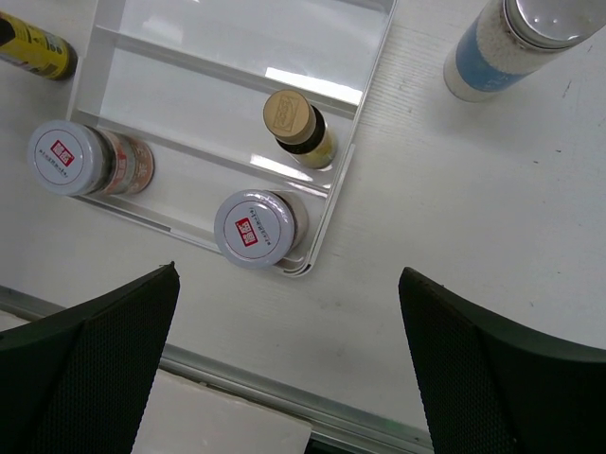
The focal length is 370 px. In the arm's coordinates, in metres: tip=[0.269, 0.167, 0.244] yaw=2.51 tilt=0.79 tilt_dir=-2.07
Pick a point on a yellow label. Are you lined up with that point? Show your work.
Yellow label: at (36, 51)
Where the gripper would land if lowered vertically: (325, 229)
Error right in the picture: about -0.268 m
Error up in the picture: about 0.162 m
Picture right, in the arm's axes = (cos(yaw), sin(yaw)) = (cos(2.51), sin(2.51)) = (-0.807, 0.590)
Picture up, in the arm's axes = (-sin(yaw), cos(yaw)) = (-0.590, -0.807)
Move = error right * picture right + error up * picture up = -0.268 * (-0.807, 0.590) + 0.162 * (-0.590, -0.807) = (0.121, -0.289) m
Goal = tip + move = (0.269, 0.167) + (0.121, -0.289) = (0.390, -0.122) m
Length of the move = sqrt(0.121^2 + (-0.289)^2) = 0.313 m
Lined up (within 0.02 m)? 0.313 >= 0.02, so no
